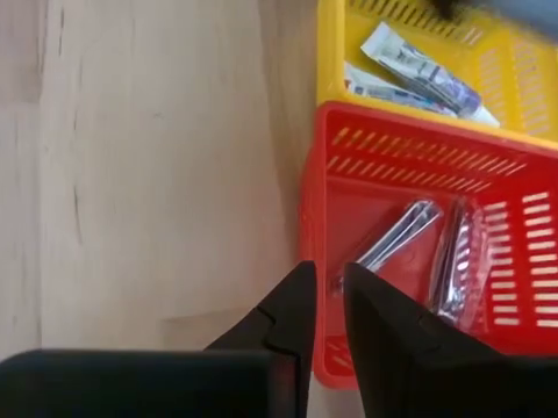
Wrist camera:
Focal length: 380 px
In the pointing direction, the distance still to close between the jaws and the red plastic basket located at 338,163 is 10.0 centimeters.
